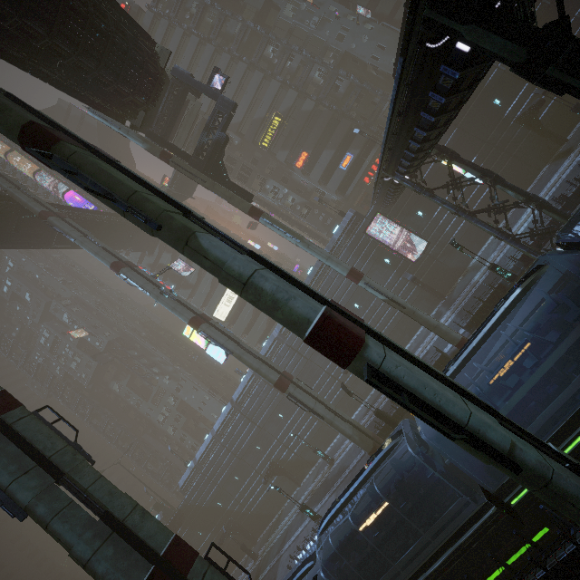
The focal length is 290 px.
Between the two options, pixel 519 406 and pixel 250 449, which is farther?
pixel 250 449

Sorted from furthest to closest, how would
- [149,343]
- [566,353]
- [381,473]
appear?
1. [149,343]
2. [381,473]
3. [566,353]

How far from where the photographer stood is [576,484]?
5.66m

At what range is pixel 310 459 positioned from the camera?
38.1 metres

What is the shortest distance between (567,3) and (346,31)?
2582 cm

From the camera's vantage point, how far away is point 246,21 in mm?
43344

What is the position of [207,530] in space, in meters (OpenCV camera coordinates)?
(-12.33, 36.17, 43.59)

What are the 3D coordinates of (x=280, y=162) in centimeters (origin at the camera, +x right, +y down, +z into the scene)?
(-153, -2042, 4650)

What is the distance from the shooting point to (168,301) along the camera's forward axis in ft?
82.9

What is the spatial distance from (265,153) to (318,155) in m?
9.37

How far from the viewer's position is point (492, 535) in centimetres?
1002

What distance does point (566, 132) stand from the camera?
90.4 feet

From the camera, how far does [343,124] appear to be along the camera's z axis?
134 feet

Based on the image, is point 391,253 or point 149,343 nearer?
point 391,253

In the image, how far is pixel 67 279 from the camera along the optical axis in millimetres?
64875

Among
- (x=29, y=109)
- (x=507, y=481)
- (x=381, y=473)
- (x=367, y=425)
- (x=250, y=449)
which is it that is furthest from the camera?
(x=250, y=449)

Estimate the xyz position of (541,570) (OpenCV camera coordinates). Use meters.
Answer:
(7.40, 8.26, 8.54)

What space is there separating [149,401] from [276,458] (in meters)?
35.2

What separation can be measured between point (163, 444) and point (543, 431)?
6799 centimetres

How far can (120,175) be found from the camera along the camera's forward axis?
768 centimetres

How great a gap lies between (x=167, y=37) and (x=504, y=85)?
157 ft

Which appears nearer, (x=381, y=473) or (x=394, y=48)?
(x=381, y=473)

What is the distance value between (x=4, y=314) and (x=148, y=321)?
33.7 m
